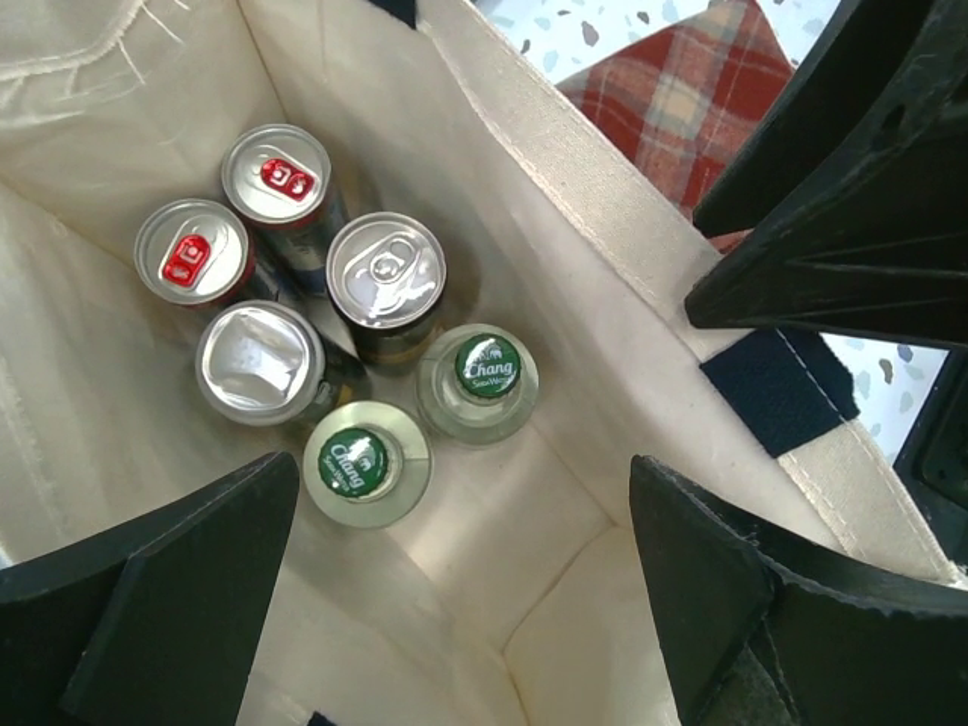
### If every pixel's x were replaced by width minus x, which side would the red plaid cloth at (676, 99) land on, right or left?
left

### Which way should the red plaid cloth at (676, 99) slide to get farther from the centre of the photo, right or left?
right

